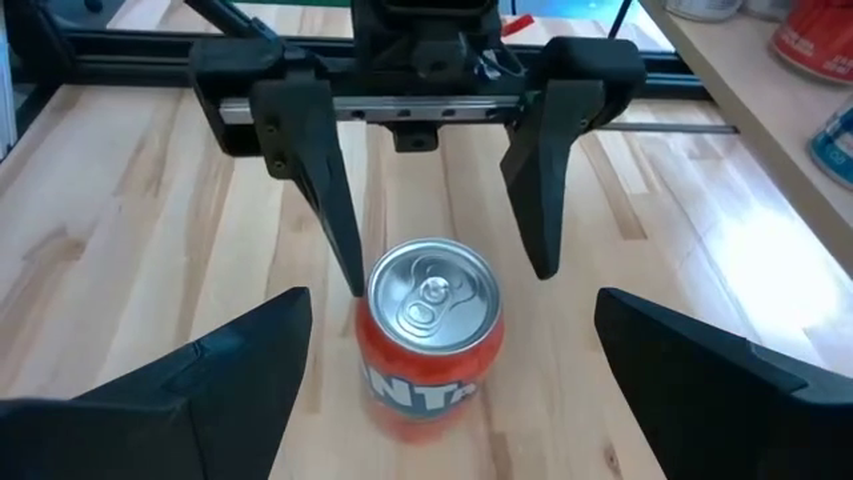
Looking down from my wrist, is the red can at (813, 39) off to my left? No
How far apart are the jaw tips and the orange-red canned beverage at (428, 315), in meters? 0.064 meters
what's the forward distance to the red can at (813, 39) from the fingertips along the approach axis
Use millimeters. 178 millimeters
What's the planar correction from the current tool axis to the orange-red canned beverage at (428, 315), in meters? Left 0.009 meters / down 0.035 meters
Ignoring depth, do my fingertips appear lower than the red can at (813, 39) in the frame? Yes
